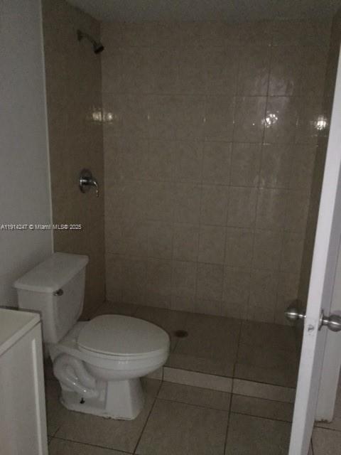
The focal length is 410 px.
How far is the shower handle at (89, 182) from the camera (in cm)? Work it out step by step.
Opposite edges: (84, 168), (84, 193)
Actual size ≈ 16.6 cm
Size in the image = 193 − 168 = 25 px
Depth = focal length × actual size / size in the image = 410 × 16.6 / 25 = 272.2 cm
